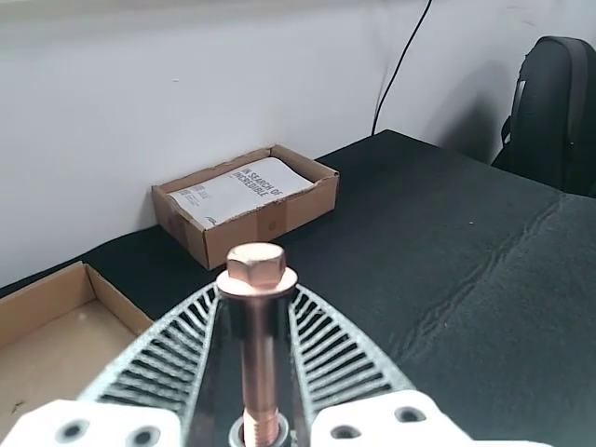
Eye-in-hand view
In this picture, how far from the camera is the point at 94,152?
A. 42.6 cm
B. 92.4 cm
A
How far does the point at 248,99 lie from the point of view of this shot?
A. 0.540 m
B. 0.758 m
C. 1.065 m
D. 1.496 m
A
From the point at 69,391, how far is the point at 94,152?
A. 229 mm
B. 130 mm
A
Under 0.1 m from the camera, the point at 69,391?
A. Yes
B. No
B
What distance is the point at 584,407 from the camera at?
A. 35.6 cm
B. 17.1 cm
A
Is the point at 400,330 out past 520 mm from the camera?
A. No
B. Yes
A
